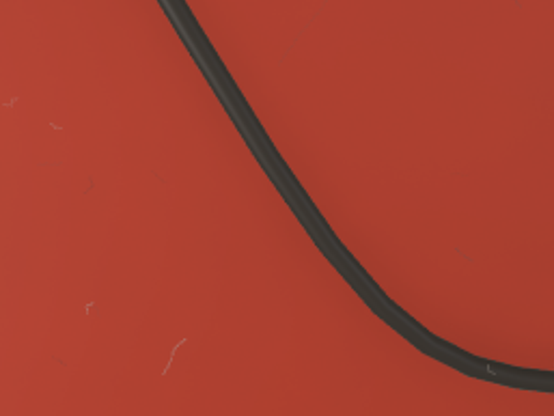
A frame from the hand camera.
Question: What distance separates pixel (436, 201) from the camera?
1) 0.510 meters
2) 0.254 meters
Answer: 2

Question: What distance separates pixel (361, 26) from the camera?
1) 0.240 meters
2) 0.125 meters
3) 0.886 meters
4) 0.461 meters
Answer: 1

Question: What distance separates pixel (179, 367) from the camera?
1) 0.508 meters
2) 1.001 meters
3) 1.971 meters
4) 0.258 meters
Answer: 4

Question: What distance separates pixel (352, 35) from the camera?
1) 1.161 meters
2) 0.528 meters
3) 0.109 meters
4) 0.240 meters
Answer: 4

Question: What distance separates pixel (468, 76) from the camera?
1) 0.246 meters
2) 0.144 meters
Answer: 1

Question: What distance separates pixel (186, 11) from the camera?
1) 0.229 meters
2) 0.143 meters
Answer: 1

